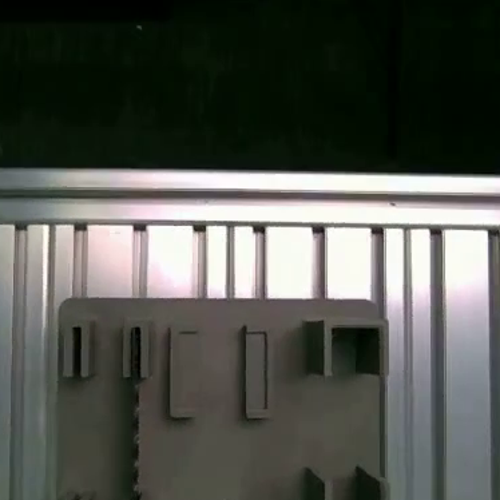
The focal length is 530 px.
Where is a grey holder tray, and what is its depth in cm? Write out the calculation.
Location: (258, 392)
Endpoints: (58, 440), (380, 442)
Size in pixels = √((380 - 58)² + (442 - 440)²) = 322 px
Real size ≈ 20.9 cm
Distance = focal length · real size / size in pixels = 530 · 20.9 / 322 = 34.4 cm
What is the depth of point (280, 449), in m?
0.34
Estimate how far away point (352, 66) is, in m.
1.16
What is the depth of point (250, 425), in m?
0.34
